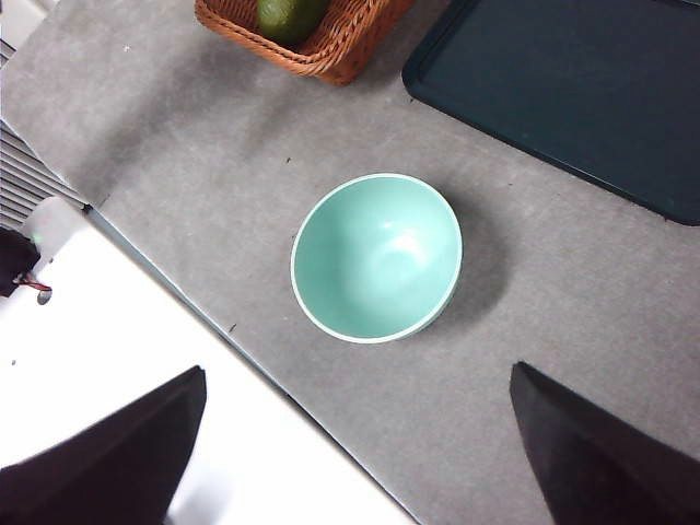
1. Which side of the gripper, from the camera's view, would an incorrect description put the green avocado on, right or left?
right
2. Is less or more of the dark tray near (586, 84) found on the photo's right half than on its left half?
more
